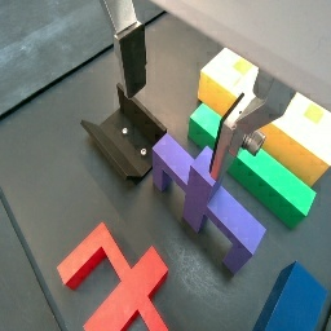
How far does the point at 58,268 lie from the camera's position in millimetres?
241

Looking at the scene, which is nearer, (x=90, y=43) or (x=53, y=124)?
(x=53, y=124)

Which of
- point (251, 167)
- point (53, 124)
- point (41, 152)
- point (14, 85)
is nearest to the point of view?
point (251, 167)

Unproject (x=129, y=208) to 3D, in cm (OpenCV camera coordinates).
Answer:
(-4.9, 5.0, 30.8)

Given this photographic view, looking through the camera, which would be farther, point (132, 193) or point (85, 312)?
point (132, 193)

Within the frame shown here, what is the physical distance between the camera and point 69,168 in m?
0.338

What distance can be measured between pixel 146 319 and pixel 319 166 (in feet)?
0.936

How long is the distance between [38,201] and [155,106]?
24.1 centimetres

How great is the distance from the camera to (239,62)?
1.251 ft

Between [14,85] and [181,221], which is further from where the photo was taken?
[14,85]

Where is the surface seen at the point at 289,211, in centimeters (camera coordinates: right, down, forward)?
(17.9, 4.9, 28.2)

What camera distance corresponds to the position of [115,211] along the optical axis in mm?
306

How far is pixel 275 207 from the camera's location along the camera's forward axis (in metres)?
0.296

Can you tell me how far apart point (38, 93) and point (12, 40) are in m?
0.176

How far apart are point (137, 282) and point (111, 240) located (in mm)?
51

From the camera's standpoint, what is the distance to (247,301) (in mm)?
254

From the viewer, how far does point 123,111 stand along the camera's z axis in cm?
38.8

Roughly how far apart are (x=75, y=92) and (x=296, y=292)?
444 millimetres

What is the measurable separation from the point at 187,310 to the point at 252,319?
8.1 cm

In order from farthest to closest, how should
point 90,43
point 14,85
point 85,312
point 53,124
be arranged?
1. point 90,43
2. point 14,85
3. point 53,124
4. point 85,312

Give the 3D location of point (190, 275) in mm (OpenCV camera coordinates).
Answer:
(38, 111, 267)

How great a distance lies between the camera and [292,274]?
23.3 centimetres

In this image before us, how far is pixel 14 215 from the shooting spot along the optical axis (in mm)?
302
